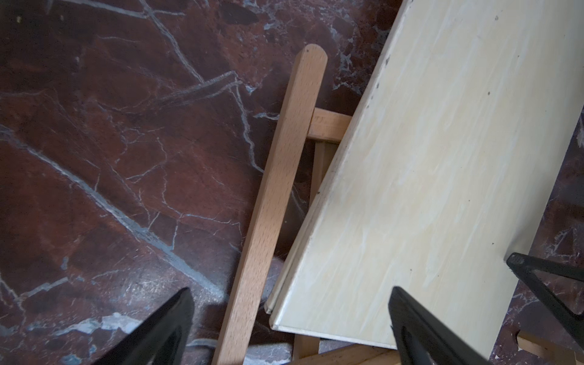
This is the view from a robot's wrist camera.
Prompt: Along the gripper's pointing direction, would the easel leg lie beyond a 0.032 m advance? Return a boolean.
Response: true

Prompt: For the fingers to point straight at the easel leg, how much horizontal and vertical travel is needed (m)? Just the number. Positive means right and down.
Response: (-0.008, -0.019)

